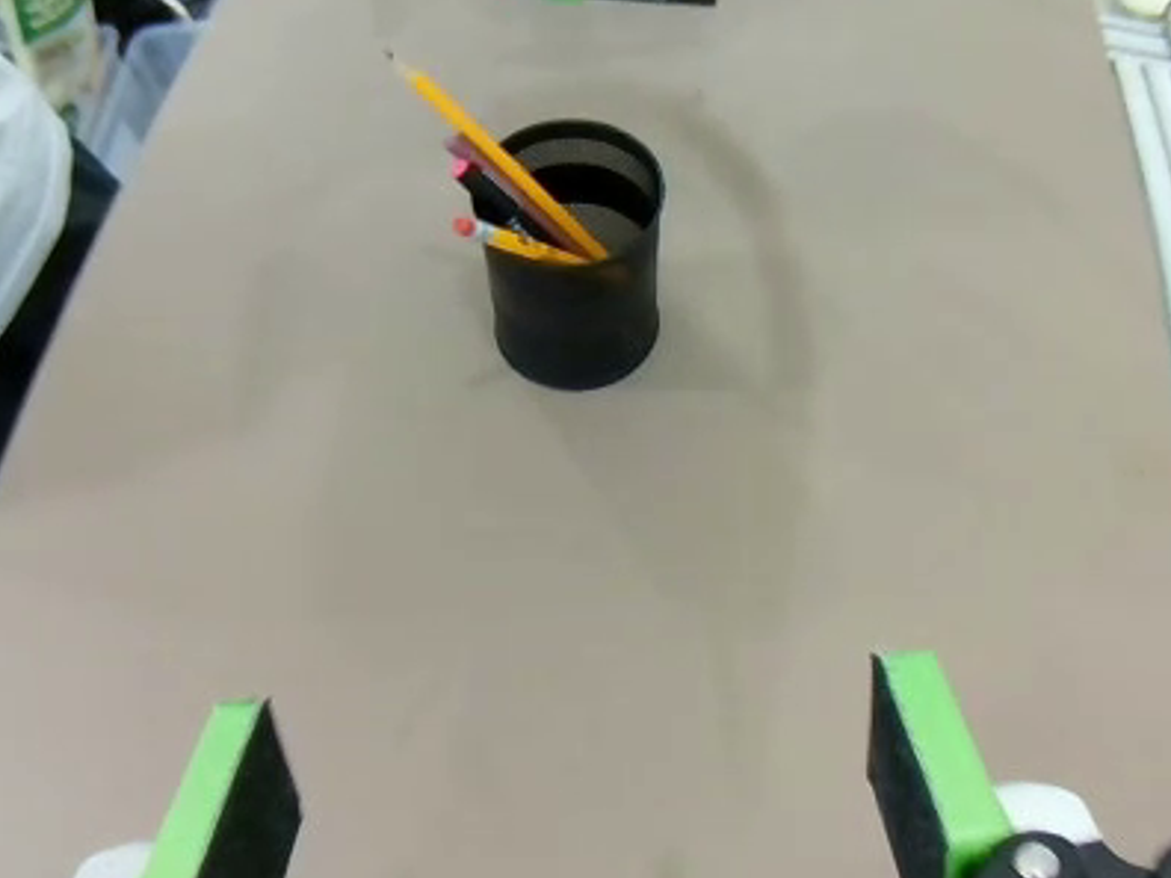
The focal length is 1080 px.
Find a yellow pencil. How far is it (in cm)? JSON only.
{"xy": [510, 178], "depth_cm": 42.2}
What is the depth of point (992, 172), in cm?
57.5
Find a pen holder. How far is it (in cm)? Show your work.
Position in the image: (575, 326)
Edges: (566, 389), (578, 123)
Apparent span = √((578 - 566)² + (389 - 123)²) = 266 px
Physical span ≈ 12.5 cm
Depth = focal length × physical span / apparent span = 1080 × 12.5 / 266 = 50.8 cm
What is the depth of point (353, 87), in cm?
63.1
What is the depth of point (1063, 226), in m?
0.554
